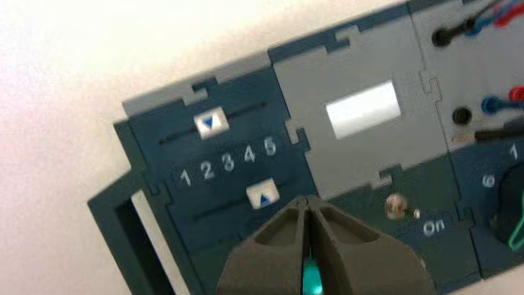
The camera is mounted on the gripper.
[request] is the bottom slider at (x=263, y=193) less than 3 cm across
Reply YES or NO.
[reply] YES
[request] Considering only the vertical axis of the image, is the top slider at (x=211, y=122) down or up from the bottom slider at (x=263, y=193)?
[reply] up
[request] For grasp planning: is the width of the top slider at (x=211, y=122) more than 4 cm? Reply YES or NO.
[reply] NO
